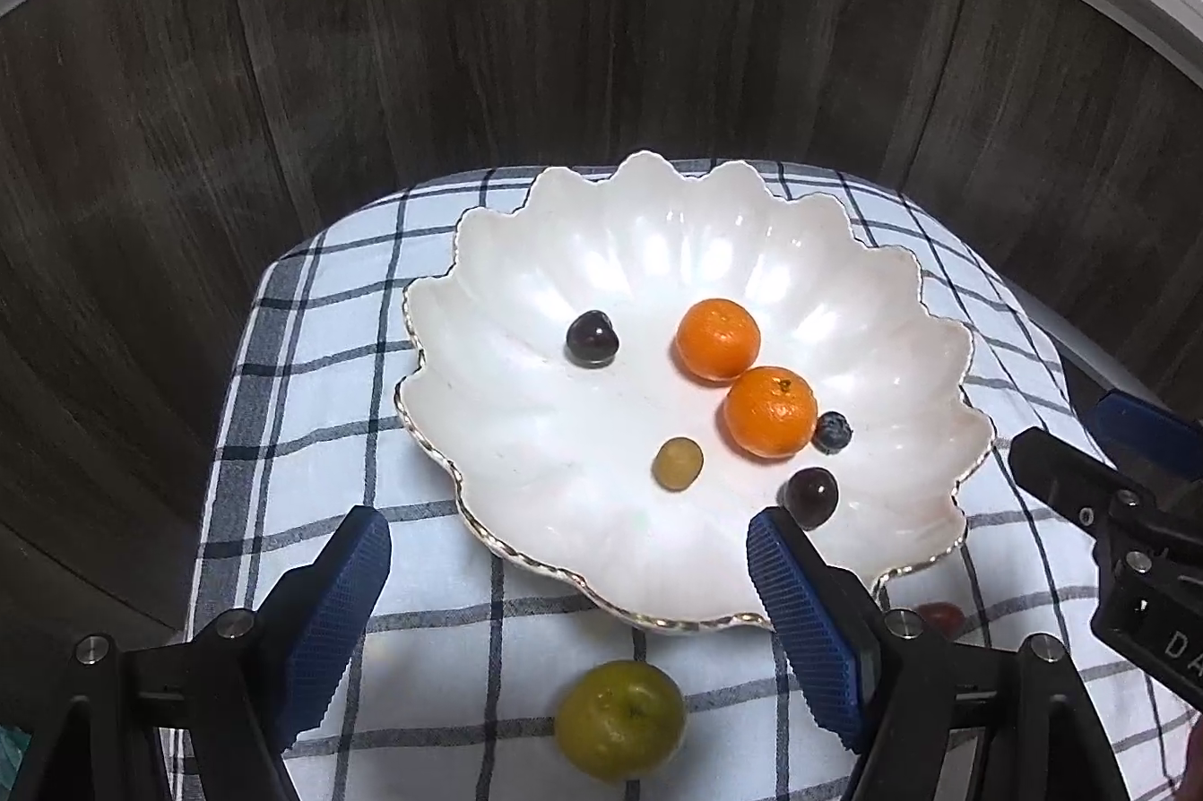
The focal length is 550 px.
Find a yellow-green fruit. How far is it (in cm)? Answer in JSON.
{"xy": [621, 722], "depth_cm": 15.5}
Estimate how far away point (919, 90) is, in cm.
39.8
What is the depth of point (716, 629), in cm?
15.8
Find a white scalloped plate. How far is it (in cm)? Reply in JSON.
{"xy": [547, 447], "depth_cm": 26.5}
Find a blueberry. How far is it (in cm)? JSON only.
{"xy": [831, 435], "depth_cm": 25.8}
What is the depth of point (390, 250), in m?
0.366
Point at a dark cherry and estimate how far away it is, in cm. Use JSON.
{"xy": [592, 342], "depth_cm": 28.6}
